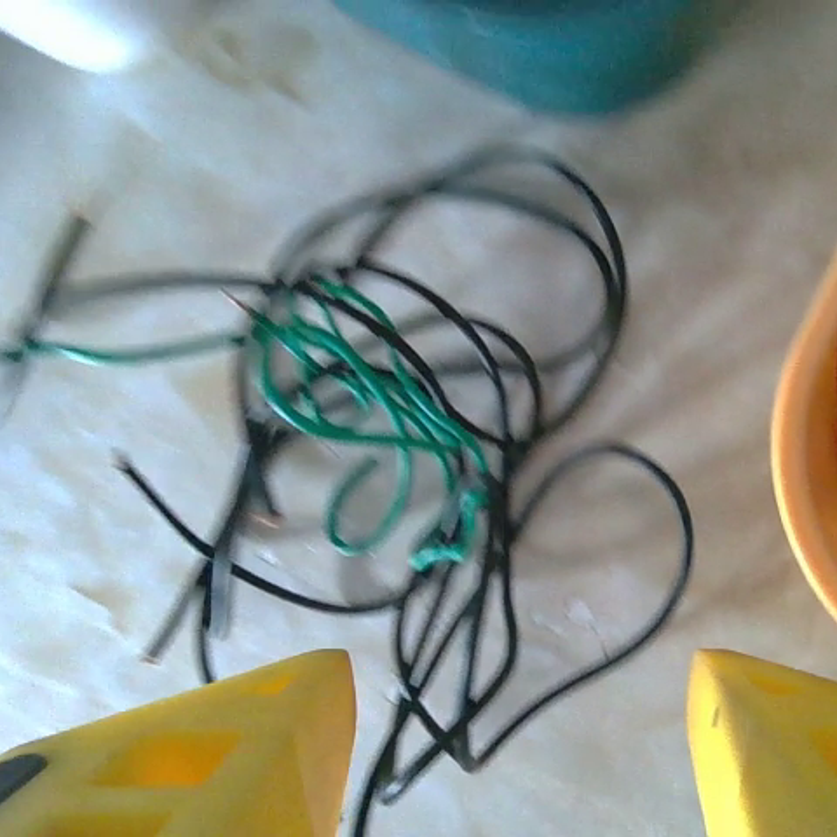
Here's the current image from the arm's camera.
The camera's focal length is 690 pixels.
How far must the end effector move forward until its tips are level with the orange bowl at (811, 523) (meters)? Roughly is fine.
0.04 m
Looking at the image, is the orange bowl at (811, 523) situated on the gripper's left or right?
right
